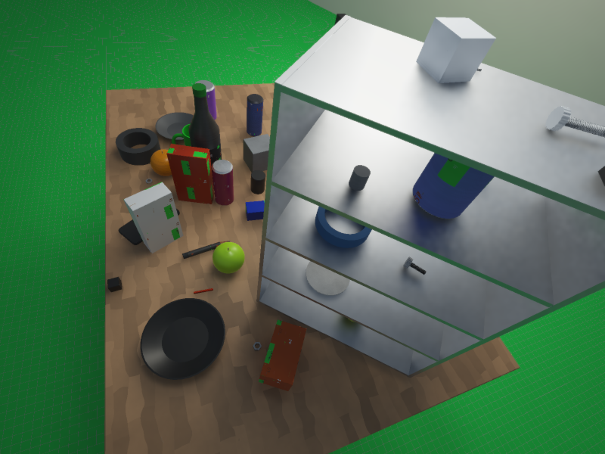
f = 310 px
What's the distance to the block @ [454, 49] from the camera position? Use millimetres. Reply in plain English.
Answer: Close to 329 mm.
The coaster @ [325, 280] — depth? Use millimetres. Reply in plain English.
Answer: That's 638 mm.
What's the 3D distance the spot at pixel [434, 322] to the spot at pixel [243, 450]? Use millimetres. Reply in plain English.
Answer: It's about 435 mm.
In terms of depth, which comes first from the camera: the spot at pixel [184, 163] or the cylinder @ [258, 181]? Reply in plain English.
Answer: The spot at pixel [184, 163], it seems.
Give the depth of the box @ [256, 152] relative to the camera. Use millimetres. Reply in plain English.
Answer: 926 mm or so.
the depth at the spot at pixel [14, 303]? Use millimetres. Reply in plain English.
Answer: Depth: 1225 mm.
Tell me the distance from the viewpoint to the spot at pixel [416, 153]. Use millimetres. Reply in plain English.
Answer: The depth is 496 mm.
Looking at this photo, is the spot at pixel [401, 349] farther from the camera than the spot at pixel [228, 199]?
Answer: No
